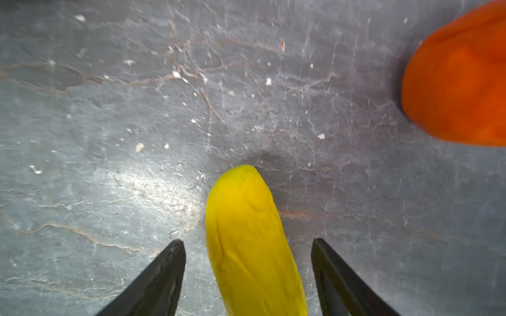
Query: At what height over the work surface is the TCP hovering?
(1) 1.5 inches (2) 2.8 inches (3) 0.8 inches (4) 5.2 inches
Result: (1) 1.5 inches
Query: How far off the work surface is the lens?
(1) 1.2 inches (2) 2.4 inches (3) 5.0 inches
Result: (3) 5.0 inches
